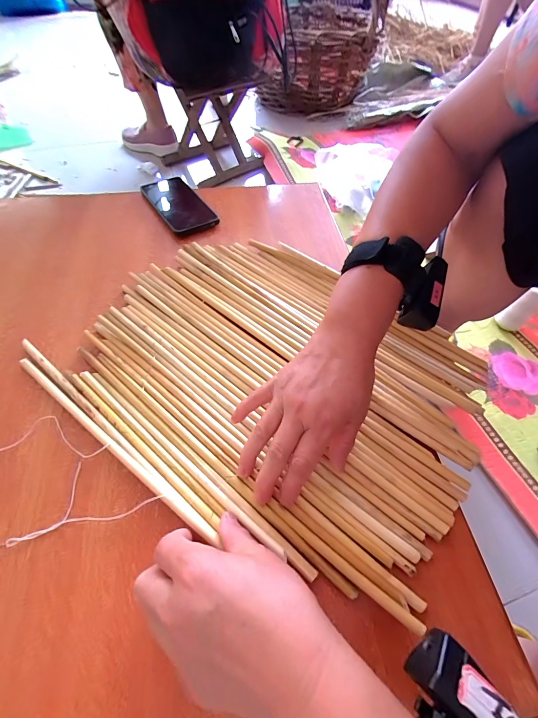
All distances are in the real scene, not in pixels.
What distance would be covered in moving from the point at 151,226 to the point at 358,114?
1.219 m

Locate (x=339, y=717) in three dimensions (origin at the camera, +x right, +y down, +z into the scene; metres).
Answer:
(0.031, 0.161, 0.141)

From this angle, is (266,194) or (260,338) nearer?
(260,338)

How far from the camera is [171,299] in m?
0.406

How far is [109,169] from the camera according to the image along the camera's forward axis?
1.045m

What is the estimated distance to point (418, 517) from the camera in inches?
10.73

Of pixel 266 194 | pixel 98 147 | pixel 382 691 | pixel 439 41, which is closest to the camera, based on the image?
pixel 382 691

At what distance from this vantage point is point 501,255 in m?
0.296

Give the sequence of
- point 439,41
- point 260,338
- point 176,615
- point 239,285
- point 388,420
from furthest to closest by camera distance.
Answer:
point 439,41
point 239,285
point 260,338
point 388,420
point 176,615

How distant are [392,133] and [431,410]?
1301 millimetres

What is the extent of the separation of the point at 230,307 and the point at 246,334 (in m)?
0.046

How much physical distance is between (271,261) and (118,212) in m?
0.285

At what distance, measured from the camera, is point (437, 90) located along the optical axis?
145.9 cm

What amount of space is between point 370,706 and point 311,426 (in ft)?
0.503

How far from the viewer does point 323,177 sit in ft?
2.959

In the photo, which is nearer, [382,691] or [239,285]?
[382,691]

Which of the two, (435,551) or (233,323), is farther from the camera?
(233,323)

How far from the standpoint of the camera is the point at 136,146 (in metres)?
1.109

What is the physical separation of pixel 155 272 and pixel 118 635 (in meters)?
0.381

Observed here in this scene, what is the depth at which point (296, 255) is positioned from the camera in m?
0.440

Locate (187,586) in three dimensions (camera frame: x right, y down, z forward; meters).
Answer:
(-0.047, 0.131, 0.181)

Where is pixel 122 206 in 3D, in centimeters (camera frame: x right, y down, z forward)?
(-24.8, -25.8, 53.4)

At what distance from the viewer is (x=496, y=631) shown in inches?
9.47
